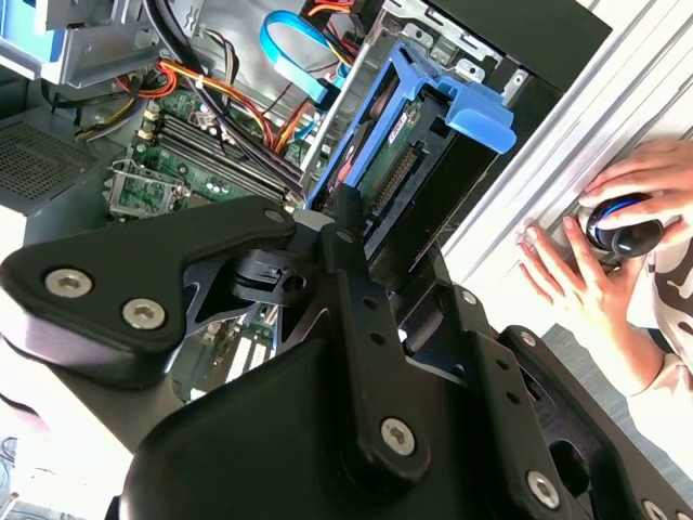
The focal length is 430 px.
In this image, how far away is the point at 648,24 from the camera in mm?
361

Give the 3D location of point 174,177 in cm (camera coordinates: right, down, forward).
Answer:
(-17.2, -8.1, 43.0)

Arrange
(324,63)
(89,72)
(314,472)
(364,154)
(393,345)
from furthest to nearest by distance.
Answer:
(324,63) → (89,72) → (364,154) → (393,345) → (314,472)

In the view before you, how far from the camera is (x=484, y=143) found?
12.0 centimetres

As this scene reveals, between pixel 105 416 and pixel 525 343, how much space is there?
97 millimetres

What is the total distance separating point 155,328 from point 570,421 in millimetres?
91

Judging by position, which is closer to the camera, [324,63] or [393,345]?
[393,345]

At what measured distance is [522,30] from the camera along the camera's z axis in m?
0.21

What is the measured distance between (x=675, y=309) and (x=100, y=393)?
2.239ft

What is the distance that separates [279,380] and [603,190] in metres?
0.44

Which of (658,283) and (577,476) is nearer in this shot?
(577,476)

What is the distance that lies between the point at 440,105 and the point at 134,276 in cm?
9.4

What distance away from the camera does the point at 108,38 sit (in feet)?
0.91

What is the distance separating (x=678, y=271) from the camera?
21.67 inches

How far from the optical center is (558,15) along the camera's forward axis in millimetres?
208

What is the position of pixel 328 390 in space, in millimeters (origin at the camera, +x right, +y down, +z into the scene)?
(-3, 23, 75)

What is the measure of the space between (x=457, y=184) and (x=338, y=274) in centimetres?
5.4

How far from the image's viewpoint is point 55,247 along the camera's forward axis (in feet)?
0.24

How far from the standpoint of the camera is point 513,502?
0.07 m

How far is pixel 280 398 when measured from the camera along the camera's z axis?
7.0 centimetres

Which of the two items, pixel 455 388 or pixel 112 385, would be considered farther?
pixel 455 388

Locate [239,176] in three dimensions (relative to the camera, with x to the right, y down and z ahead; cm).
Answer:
(-10.4, -8.0, 42.3)

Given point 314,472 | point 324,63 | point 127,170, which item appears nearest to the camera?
point 314,472
